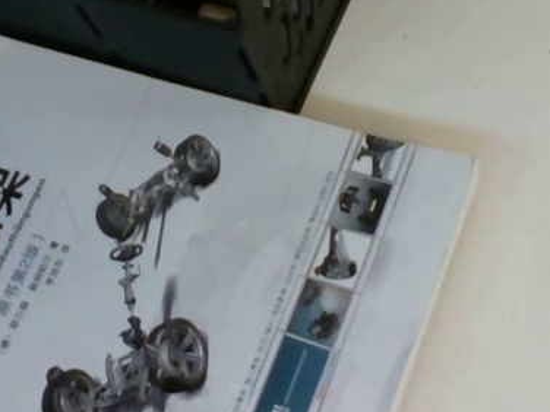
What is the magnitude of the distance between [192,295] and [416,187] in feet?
0.360

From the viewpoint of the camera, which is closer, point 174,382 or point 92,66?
point 174,382

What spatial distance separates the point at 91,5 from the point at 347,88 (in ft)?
0.427

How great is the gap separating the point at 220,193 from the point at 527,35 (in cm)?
16.9

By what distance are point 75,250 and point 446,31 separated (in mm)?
212

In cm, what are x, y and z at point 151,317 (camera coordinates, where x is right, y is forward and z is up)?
(-5.6, 39.8, -5.0)

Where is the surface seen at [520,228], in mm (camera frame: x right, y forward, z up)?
(111, 400, -10)

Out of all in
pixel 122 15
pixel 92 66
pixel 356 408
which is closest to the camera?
pixel 356 408

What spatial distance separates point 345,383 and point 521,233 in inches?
4.30

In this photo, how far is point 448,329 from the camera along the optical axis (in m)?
0.390

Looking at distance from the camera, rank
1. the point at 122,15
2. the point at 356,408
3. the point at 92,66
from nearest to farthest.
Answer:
the point at 356,408, the point at 122,15, the point at 92,66

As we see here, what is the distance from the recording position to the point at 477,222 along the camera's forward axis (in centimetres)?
40.5

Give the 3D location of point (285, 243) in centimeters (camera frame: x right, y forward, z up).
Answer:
(0.5, 38.9, -1.6)

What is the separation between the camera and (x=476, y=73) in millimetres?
434

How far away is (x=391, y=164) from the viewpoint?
38.8 cm

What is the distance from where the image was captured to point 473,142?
42.1cm

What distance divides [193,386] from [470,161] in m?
0.153

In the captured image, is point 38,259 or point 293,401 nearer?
point 293,401

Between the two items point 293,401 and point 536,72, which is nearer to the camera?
point 293,401

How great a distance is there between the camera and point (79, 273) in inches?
16.49

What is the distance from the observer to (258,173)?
15.99 inches

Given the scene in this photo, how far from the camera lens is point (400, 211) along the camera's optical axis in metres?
0.380

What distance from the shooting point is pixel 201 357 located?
0.383 m
